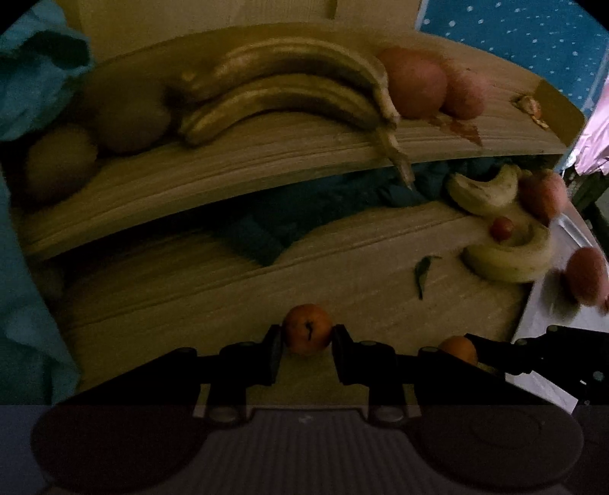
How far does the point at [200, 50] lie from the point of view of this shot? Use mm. 148 millimeters
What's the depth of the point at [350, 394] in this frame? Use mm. 170 millimeters
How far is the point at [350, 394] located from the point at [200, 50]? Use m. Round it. 0.26 meters
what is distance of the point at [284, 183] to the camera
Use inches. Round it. 7 inches
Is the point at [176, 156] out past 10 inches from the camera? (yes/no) no
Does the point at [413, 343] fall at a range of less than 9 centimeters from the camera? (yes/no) no
